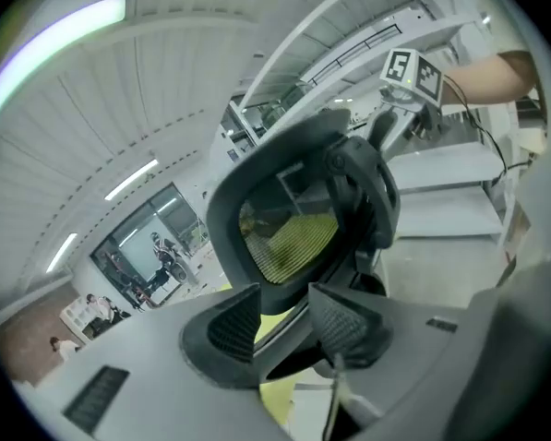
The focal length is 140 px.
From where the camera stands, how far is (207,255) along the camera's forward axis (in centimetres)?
405.3

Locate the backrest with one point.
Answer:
[296, 217]

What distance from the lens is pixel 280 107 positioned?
111.5 centimetres

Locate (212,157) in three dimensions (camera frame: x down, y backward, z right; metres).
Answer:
(-2.075, -4.161, -2.081)

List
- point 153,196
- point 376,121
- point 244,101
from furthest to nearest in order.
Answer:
point 153,196 > point 244,101 > point 376,121

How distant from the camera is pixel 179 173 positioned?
3.691m

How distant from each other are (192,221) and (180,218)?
0.395m

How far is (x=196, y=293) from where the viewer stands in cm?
266.8

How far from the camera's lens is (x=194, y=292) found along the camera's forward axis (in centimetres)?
277.0

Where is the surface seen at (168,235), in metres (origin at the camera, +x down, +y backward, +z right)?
(0.484, -3.729, -3.302)

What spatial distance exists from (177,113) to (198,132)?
3.615 feet

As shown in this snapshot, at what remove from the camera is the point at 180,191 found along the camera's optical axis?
370.9cm

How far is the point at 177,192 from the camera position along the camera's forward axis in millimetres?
3786

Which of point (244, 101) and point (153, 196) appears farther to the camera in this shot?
point (153, 196)

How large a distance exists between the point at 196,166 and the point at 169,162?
0.860 metres

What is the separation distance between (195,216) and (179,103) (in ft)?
10.611

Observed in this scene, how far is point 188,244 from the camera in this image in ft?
13.247

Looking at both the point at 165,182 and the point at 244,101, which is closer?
the point at 244,101
